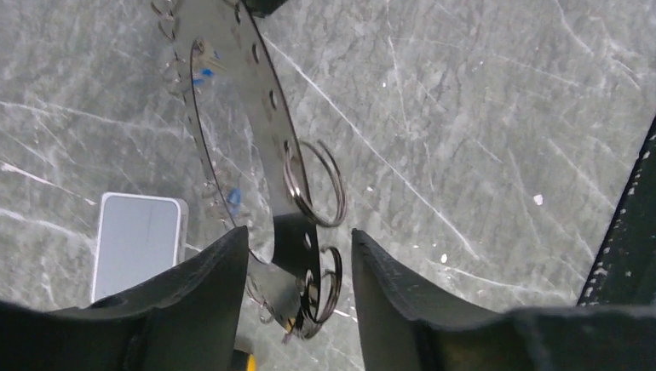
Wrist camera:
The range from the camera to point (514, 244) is 13.8 in.
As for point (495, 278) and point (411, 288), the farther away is point (495, 278).
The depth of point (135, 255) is 12.1 in.
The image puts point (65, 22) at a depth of 13.2 in.
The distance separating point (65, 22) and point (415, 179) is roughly 14.2 in.
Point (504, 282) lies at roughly 13.8 in from the camera.
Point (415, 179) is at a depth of 13.7 in.
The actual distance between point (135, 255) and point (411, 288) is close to 11.5 in.
